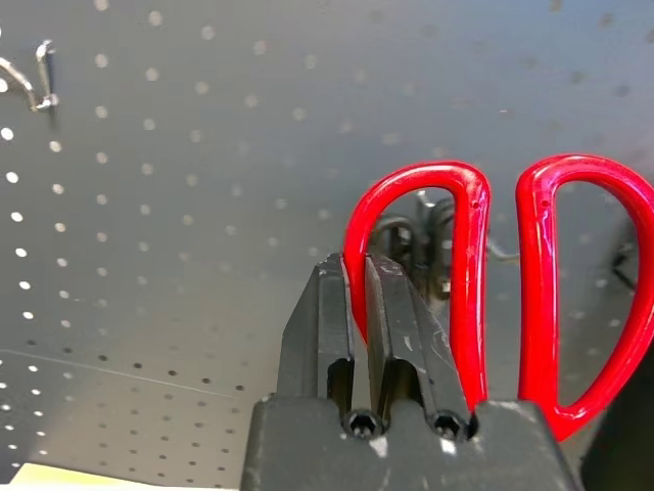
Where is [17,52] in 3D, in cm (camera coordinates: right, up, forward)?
(-14.2, 9.0, 18.6)

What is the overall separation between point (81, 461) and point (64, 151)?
24.5 centimetres

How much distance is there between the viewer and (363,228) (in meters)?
0.12

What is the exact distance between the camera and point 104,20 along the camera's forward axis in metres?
0.18

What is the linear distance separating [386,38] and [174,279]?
0.17 m

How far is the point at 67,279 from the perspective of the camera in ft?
0.79

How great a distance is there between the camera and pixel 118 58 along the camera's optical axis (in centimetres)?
18.6

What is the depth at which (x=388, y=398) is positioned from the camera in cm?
8.0

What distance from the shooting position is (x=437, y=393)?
0.07m

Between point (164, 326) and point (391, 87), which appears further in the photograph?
point (164, 326)

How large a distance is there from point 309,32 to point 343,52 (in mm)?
18

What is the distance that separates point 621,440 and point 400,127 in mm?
193

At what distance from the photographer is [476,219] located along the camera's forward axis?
0.11 m

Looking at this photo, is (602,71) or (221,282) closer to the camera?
(602,71)

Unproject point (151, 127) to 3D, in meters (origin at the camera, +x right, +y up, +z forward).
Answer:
(-0.086, 0.059, 0.200)

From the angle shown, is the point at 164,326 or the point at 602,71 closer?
the point at 602,71

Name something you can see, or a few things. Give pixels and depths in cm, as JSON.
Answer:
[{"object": "black-handled scissors", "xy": [424, 230], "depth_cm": 20.7}]

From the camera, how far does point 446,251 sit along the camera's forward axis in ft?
0.64
